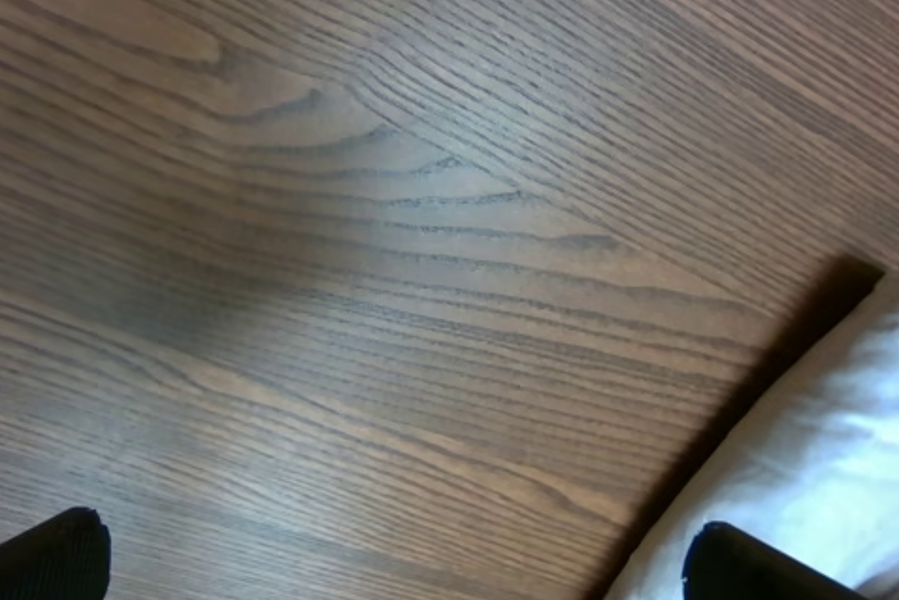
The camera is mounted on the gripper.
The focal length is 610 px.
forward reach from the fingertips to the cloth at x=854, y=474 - 0.17 m
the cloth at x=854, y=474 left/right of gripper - right
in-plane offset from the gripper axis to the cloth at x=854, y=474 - right 0.22 m, then down 0.12 m
